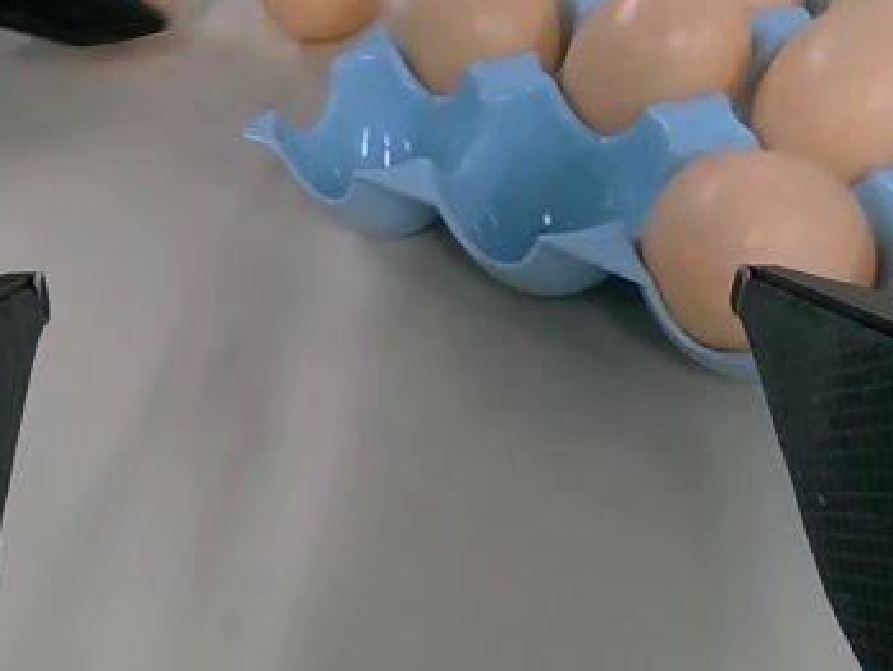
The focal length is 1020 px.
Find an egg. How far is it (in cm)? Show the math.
Pixel: (735, 211)
Endpoints: (659, 286), (848, 189)
Size in the image = sqrt((848 - 659)^2 + (286 - 189)^2) = 212 px
Actual size: about 4.0 cm
Distance = focal length * actual size / size in the image = 1020 * 4.0 / 212 = 19.2 cm
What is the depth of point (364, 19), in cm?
34.0
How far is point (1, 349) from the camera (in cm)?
9.1
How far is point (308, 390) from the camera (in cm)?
22.0
